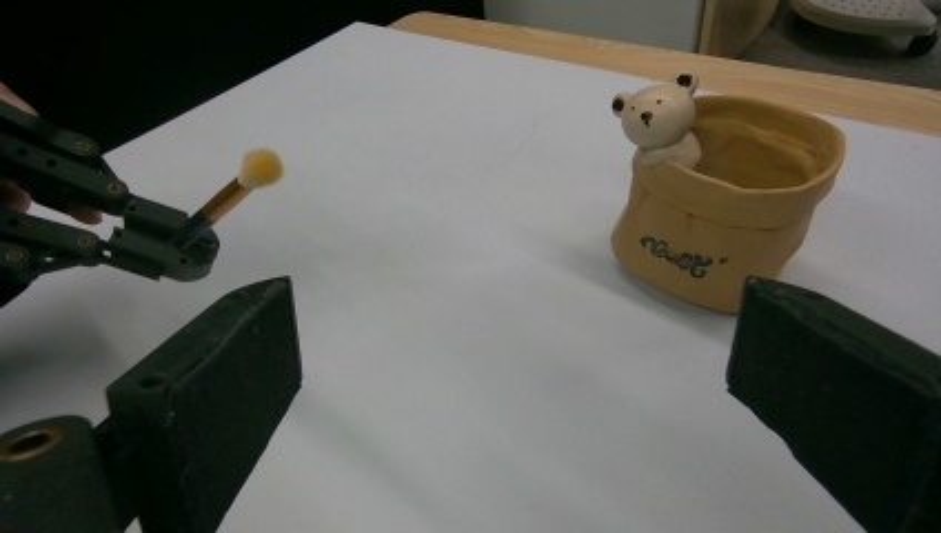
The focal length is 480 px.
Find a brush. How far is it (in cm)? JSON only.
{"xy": [262, 169], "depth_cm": 15.1}
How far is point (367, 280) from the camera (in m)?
0.289
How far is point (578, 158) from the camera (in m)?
0.334
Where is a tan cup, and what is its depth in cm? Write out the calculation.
Pixel: (711, 229)
Edges: (670, 291), (770, 105)
Size in pixels = √((770 - 670)² + (291 - 105)²) = 211 px
True size ≈ 9.3 cm
Depth = focal length × true size / size in pixels = 480 × 9.3 / 211 = 21.2 cm
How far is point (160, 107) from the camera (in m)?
1.186
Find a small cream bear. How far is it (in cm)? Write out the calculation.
Pixel: (655, 112)
Edges: (655, 86), (657, 164)
Size in pixels = √((657 - 655)² + (164 - 86)²) = 78 px
True size ≈ 3.0 cm
Depth = focal length × true size / size in pixels = 480 × 3.0 / 78 = 18.5 cm
